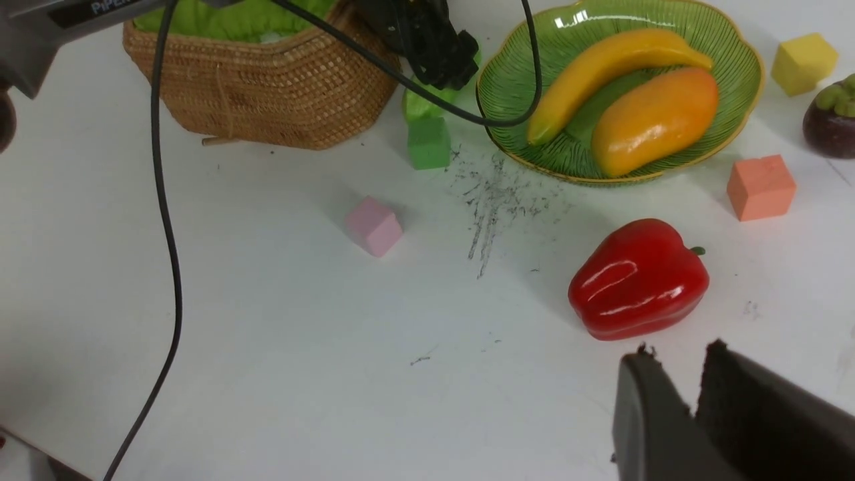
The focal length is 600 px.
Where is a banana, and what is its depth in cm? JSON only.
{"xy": [639, 49], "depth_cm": 55.2}
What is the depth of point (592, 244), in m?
0.512
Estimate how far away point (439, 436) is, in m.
0.446
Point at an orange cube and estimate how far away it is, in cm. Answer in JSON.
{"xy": [761, 184], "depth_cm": 46.8}
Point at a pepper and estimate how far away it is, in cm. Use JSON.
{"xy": [639, 284], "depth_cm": 41.2}
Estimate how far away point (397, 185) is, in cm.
60.0
